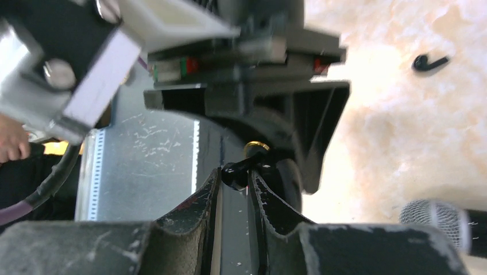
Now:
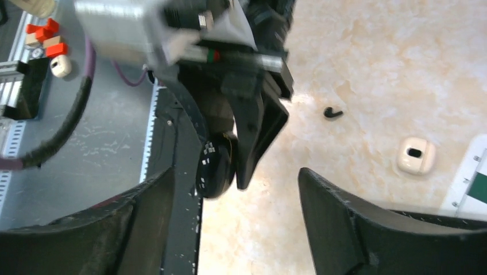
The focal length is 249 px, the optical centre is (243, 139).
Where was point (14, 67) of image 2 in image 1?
hidden
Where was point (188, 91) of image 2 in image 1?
moved
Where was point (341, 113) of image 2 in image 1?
[446, 61]
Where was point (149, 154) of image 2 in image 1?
[197, 150]
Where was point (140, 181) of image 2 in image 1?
[193, 179]
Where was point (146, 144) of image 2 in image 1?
[195, 140]
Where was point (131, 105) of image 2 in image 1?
hidden
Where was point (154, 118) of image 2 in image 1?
hidden
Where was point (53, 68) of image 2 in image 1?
hidden
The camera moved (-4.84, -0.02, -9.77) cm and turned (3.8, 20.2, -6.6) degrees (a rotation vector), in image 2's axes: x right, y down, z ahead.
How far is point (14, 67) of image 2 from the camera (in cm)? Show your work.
In image 1: hidden, so can't triangulate
Depth: about 61.4 cm
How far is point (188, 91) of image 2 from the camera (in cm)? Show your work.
In image 1: it moved, so can't triangulate
Depth: about 16.2 cm
